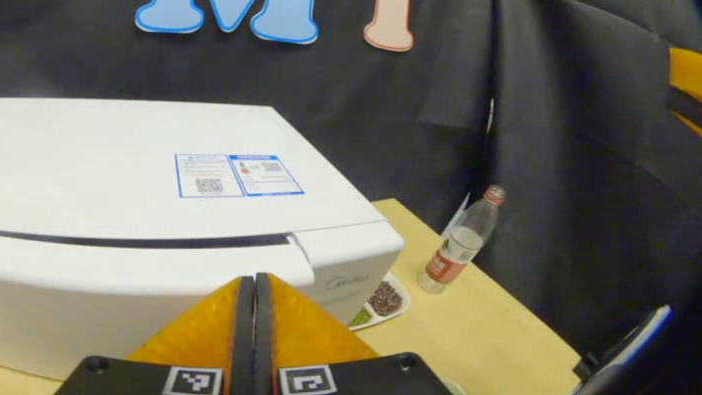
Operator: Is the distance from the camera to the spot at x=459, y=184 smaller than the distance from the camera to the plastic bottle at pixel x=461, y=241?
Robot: no
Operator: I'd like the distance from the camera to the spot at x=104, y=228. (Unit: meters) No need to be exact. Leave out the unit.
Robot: 0.13
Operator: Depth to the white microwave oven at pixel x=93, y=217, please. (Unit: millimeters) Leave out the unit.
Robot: 135
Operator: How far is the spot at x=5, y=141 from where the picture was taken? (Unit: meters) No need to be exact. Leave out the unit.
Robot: 0.14
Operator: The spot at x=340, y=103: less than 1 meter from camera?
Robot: yes
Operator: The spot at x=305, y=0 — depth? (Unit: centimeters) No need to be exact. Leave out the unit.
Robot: 49
